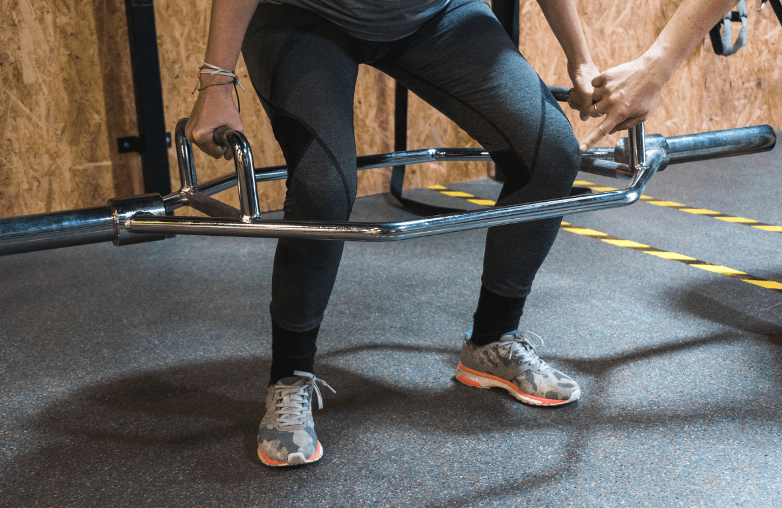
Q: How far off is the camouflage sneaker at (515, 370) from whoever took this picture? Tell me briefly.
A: The camouflage sneaker at (515, 370) sits 196 cm from the camera.
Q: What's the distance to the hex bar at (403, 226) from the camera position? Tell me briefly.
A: The hex bar at (403, 226) lies at roughly 150 cm from the camera.
